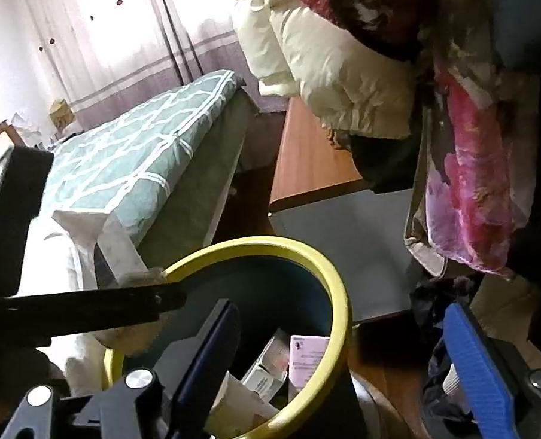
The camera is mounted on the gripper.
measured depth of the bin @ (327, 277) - 293 mm
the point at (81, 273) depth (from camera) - 417 mm
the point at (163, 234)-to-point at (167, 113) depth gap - 633 mm
